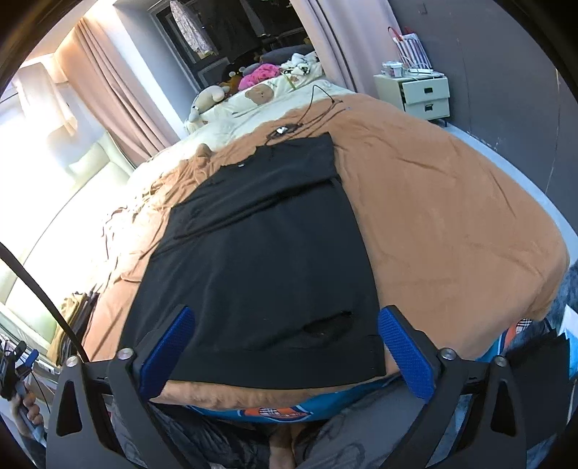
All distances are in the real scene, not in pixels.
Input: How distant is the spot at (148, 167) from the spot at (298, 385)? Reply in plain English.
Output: It comes to 1.507 metres.
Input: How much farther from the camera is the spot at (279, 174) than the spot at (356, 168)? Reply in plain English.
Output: The gap is 0.090 metres.
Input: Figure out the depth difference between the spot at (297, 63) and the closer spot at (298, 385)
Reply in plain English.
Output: That's about 1.122 metres.
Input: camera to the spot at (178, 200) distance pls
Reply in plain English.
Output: That's 0.762 metres.
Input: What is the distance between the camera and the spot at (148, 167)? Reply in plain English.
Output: Looks like 1.252 metres.
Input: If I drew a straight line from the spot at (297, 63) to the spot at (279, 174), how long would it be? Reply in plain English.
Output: approx 1.421 metres
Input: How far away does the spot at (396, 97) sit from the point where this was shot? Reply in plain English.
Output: Close to 1.202 metres.
